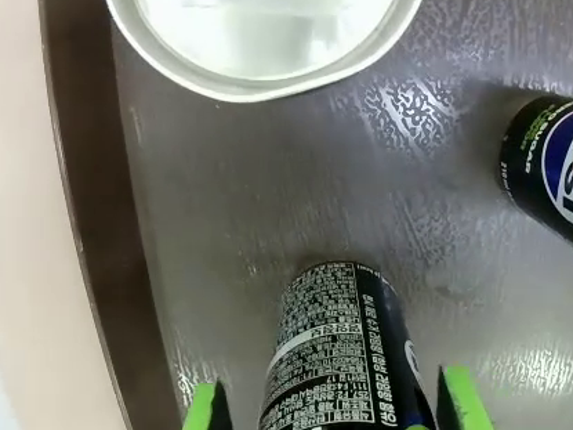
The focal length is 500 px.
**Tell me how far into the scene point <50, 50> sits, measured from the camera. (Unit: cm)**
16.7 centimetres

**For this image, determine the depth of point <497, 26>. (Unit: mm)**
178 millimetres

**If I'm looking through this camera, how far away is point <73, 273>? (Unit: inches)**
8.6 inches

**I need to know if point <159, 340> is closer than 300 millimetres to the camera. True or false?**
true

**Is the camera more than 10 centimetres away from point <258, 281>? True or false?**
true

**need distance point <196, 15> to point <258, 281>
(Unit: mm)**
152 millimetres

